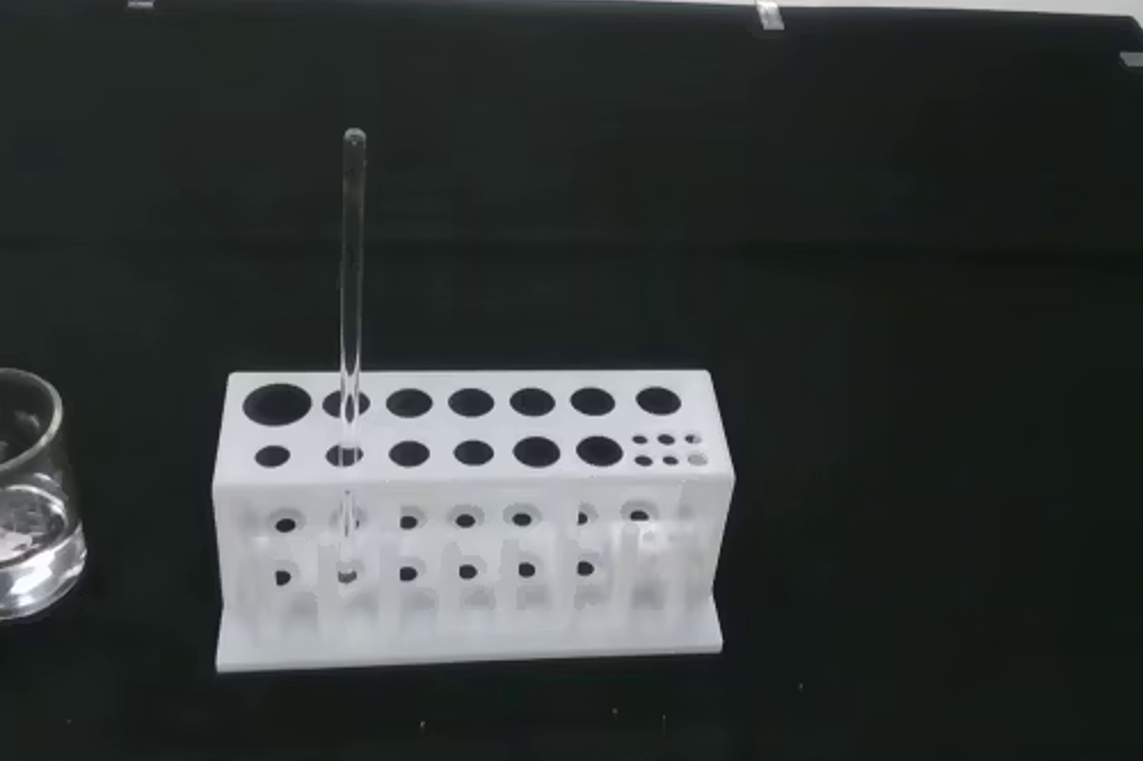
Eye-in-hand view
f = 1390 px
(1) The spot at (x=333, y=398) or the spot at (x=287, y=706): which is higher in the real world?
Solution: the spot at (x=333, y=398)
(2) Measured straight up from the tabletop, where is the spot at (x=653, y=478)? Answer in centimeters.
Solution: approx. 8.6 cm
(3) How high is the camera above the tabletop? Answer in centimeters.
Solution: approx. 54.2 cm
